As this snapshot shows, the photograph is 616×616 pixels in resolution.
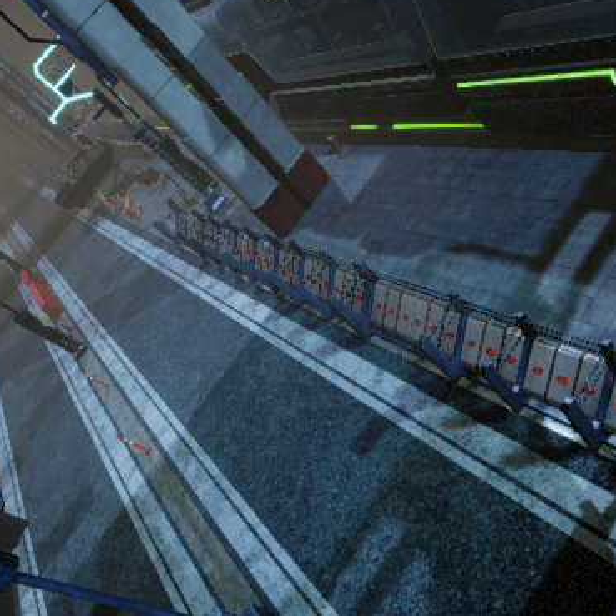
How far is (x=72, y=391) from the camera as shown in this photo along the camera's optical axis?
18069 mm

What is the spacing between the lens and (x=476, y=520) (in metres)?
7.17

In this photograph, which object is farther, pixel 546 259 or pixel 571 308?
pixel 546 259

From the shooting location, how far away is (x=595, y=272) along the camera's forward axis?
8.16m

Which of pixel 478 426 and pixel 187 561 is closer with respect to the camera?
pixel 478 426

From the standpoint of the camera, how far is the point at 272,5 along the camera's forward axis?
559 inches

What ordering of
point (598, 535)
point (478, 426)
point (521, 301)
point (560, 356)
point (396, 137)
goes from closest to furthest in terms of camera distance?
point (598, 535), point (560, 356), point (478, 426), point (521, 301), point (396, 137)

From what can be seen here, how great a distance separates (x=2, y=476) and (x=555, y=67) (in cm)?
1919

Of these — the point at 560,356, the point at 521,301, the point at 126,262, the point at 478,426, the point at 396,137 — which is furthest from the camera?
the point at 126,262

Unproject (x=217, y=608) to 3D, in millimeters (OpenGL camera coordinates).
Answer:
(-1541, -5217, -9179)

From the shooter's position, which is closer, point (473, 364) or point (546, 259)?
point (473, 364)

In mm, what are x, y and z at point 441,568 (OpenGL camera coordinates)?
(1835, -3557, -7104)

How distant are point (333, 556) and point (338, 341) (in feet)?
14.0

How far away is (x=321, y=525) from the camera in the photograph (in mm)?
8750

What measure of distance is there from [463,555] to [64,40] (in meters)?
12.0

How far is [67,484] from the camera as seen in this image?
14.8 meters

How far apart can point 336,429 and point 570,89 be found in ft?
23.5

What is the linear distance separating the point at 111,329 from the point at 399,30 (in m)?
13.2

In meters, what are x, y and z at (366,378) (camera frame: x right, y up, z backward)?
(1.12, -1.33, -9.98)

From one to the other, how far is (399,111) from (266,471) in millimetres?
8879

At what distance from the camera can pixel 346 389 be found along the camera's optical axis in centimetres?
1014

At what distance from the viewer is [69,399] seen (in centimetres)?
1787

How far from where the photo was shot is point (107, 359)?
58.3 feet
